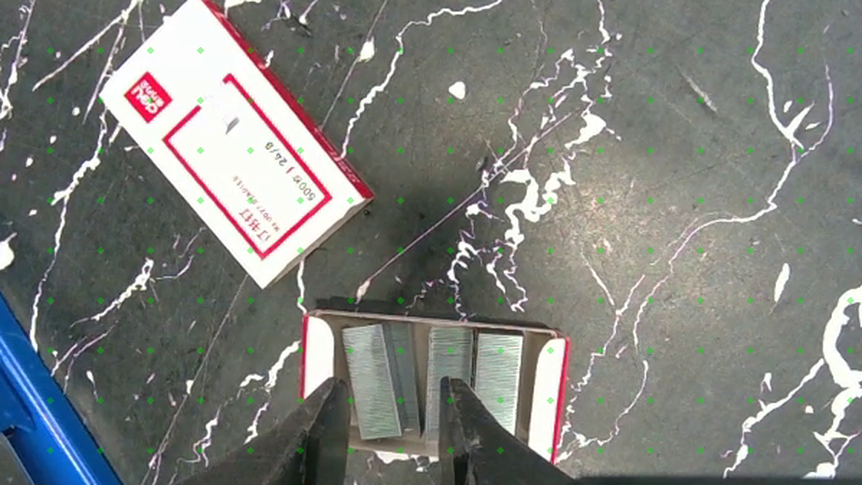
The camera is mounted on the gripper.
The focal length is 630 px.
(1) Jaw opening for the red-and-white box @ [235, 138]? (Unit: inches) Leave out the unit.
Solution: 1.6
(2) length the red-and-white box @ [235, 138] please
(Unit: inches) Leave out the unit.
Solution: 2.7
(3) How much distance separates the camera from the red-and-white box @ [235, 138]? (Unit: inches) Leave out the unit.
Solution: 6.5
